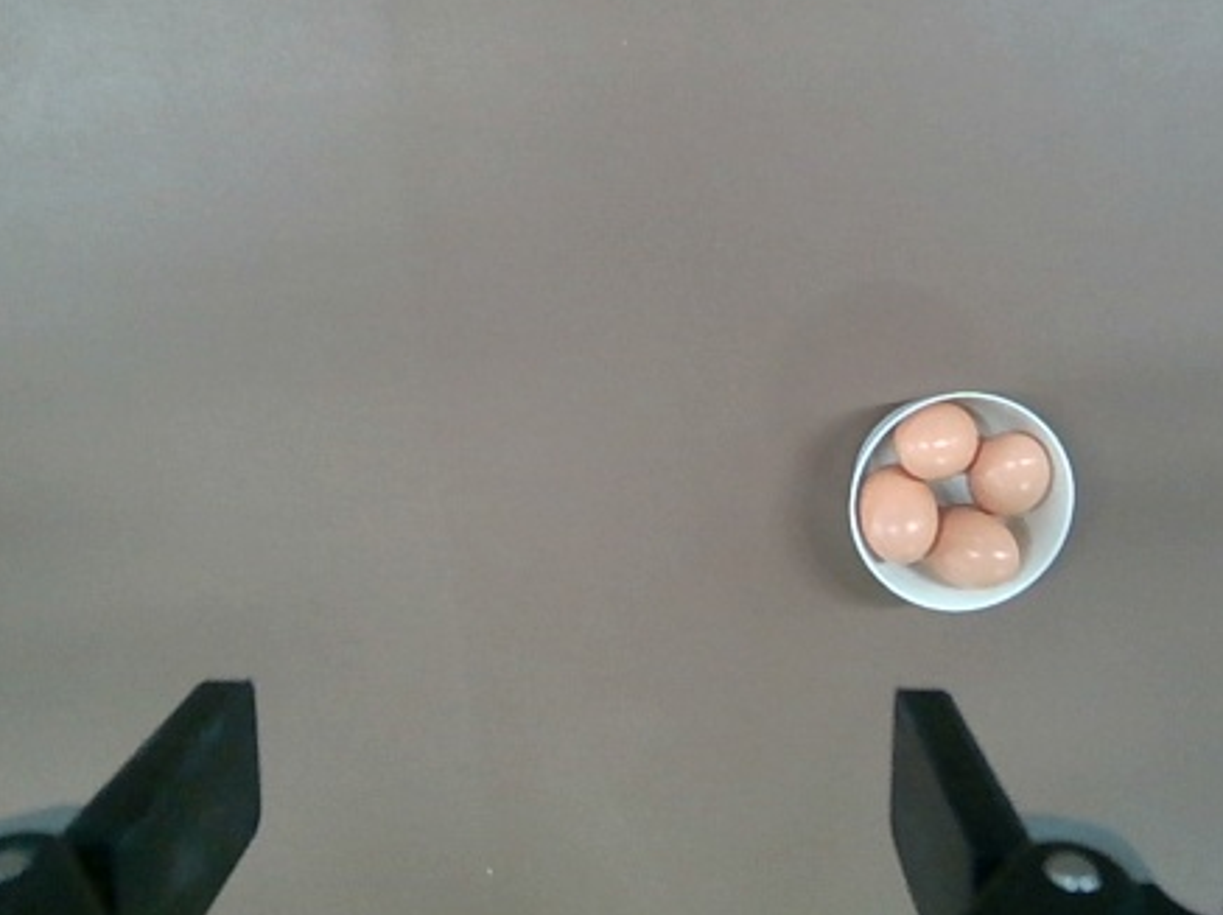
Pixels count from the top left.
How far into the scene is the tan-orange egg at 975,552, counting from the camera? Use millimetres. Answer: roughly 554 mm
To grasp the tan-orange egg at 975,552, what opening width is needed? Use millimetres. Answer: roughly 42 mm
the depth at the bowl at 1045,530? Use millimetres. Answer: roughly 568 mm
